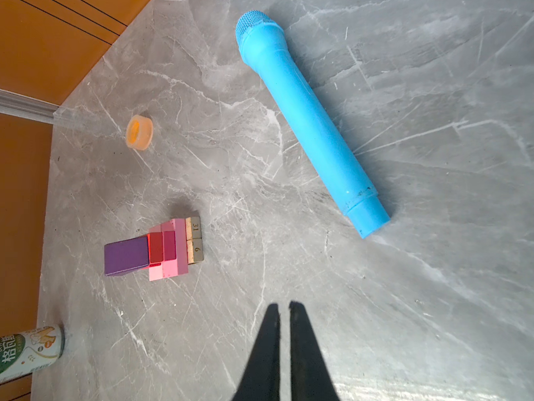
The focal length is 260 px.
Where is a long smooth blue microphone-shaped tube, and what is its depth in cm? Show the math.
Position in the image: (260, 35)
Endpoints: (244, 14), (372, 232)
Size in pixels = √((372 − 244)² + (232 − 14)²) = 253 px
Real size ≈ 22.5 cm
Depth = focal length × real size ÷ size in pixels = 260 × 22.5 ÷ 253 = 23.1 cm
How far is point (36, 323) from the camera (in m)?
0.605
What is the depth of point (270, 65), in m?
0.245
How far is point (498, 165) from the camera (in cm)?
17.1
